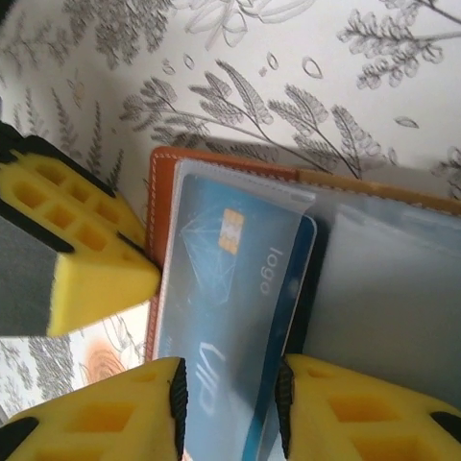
Operator: fingertips—the card near <232, 288> distance (centimetres)? Answer in JSON.
Robot: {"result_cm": 2.3}
